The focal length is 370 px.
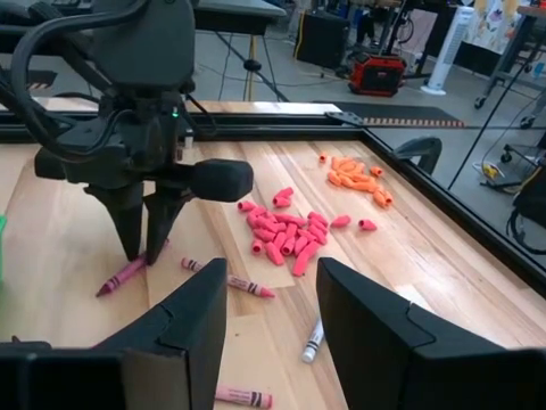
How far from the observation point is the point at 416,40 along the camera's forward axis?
3.966 m

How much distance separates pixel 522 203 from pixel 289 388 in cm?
231.7

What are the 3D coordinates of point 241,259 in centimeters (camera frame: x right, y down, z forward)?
(-3.2, 5.4, 36.4)

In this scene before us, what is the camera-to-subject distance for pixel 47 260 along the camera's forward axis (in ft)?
1.035

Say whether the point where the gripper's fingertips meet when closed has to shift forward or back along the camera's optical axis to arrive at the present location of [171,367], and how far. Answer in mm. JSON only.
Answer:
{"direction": "back", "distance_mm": 62}

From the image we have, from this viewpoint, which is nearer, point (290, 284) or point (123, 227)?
point (123, 227)

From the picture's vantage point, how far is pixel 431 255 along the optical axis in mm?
424

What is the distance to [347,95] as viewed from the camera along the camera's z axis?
367.8 cm

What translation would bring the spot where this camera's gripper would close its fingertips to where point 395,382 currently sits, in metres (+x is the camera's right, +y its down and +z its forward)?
(0.020, 0.012, -0.043)

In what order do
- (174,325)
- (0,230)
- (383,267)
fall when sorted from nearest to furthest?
1. (174,325)
2. (0,230)
3. (383,267)

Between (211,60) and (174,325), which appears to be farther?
(211,60)

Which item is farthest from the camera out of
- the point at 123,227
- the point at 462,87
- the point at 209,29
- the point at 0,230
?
the point at 462,87

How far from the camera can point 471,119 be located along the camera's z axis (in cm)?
361.5

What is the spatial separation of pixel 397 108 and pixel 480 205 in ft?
4.986

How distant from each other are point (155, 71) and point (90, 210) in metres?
0.227

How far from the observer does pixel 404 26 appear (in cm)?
393.0

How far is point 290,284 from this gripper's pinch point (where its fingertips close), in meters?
0.244

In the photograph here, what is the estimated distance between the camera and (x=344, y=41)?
12.512 ft

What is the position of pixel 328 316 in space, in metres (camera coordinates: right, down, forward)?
(0.014, 0.029, 0.097)

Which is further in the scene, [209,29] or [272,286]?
[209,29]

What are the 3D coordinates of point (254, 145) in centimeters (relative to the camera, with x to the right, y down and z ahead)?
(-3.1, -9.5, 58.7)

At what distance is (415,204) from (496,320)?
18.9 cm

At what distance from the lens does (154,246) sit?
1.046 feet

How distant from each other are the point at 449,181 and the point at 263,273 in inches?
94.64

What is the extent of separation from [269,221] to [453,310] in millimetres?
196

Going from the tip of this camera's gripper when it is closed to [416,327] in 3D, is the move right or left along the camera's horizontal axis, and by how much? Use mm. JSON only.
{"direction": "right", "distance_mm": 24}

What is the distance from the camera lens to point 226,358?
10.71 inches
